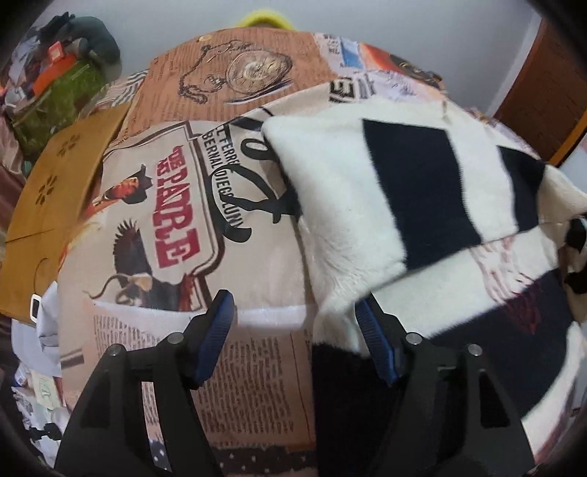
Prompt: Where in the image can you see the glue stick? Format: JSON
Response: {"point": null}

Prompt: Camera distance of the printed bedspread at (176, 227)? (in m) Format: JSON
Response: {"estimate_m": 0.173}

